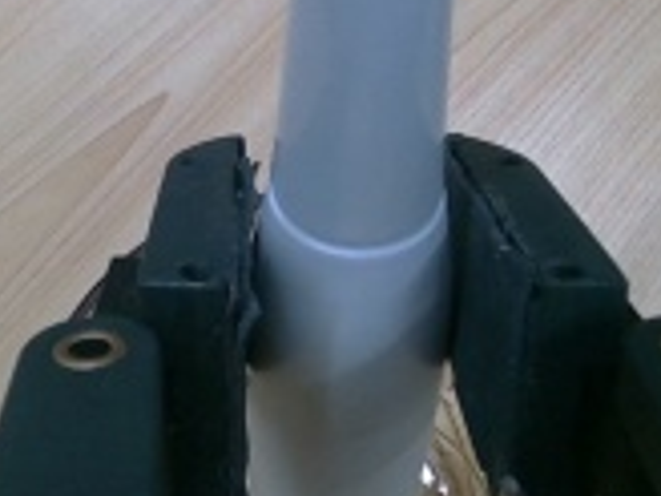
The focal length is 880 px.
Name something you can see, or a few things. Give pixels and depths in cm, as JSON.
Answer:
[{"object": "white tapered rod", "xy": [368, 58], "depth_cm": 8.3}]

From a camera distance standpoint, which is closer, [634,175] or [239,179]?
[239,179]

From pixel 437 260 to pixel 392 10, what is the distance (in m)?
0.03

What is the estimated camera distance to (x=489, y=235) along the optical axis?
0.286 feet

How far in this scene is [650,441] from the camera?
0.07 meters

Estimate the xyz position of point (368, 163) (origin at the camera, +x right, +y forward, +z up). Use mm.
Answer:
(4, 86, 8)

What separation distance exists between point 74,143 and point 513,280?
202mm

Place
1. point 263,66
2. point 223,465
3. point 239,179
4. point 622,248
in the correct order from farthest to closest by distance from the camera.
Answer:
point 263,66
point 622,248
point 239,179
point 223,465

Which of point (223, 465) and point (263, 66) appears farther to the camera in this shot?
point (263, 66)

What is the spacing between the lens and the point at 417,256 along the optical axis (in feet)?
0.30

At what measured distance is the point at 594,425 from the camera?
82 millimetres

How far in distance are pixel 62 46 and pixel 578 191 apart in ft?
0.54

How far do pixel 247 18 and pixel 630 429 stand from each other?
0.23m

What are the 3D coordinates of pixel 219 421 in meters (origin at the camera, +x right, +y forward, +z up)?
(-0.010, 0.080, -0.015)

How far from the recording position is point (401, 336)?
95mm

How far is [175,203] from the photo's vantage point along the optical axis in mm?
91

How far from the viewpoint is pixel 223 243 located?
8.3 centimetres

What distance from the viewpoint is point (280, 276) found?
0.09 meters
